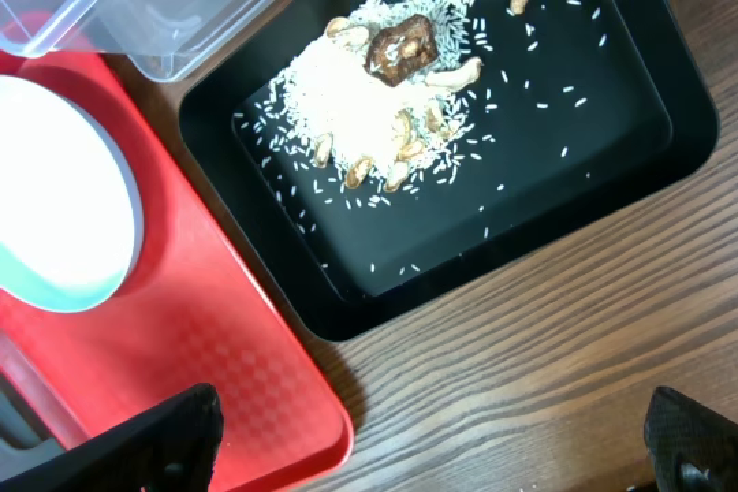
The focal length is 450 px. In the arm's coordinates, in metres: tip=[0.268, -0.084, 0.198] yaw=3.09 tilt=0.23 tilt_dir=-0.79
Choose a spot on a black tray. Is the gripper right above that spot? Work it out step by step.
Black tray: pixel (638, 135)
Going straight down, the gripper lands at: (489, 215)
Offset right in the image ≈ 0.084 m
Offset up in the image ≈ 0.051 m
Image right, in the arm's axes = (cos(yaw), sin(yaw)) = (cos(3.09), sin(3.09)) = (-0.999, 0.052)
Image up, in the arm's axes = (-sin(yaw), cos(yaw)) = (-0.052, -0.999)
Move = offset right * image right + offset up * image up = 0.084 * (-0.999, 0.052) + 0.051 * (-0.052, -0.999) = (-0.087, -0.047) m
Target = tip + move = (0.268, -0.084) + (-0.087, -0.047) = (0.181, -0.131) m
Length of the move = sqrt((-0.087)^2 + (-0.047)^2) = 0.099 m
Lined up (within 0.02 m)? 0.099 >= 0.02, so no
